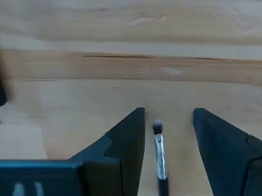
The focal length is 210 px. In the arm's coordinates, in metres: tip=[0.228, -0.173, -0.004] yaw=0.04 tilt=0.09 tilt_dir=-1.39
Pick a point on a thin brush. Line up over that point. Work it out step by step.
Thin brush: pixel (159, 151)
Going straight down, the gripper lands at: (174, 117)
Gap right in the picture ≈ -0.008 m
Gap up in the picture ≈ -0.022 m
Picture right, in the arm's axes = (cos(yaw), sin(yaw)) = (cos(0.04), sin(0.04)) = (0.999, 0.040)
Picture up, in the arm's axes = (-sin(yaw), cos(yaw)) = (-0.040, 0.999)
Move = gap right × picture right + gap up × picture up = -0.008 × (0.999, 0.040) + (-0.022) × (-0.040, 0.999) = (-0.007, -0.022) m
Goal = tip + move = (0.228, -0.173) + (-0.007, -0.022) = (0.221, -0.195) m
Distance to move = √((-0.007)² + (-0.022)²) = 0.023 m
Lined up before moving (within 0.02 m)? 0.023 ≥ 0.02, so no
